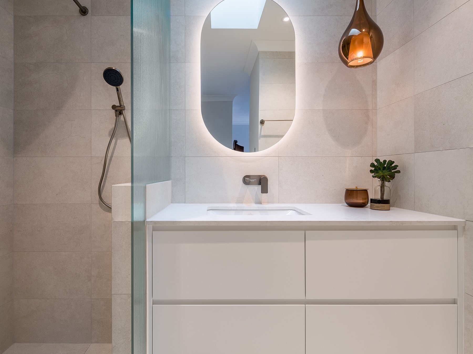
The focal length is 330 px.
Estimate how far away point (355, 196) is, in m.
1.634
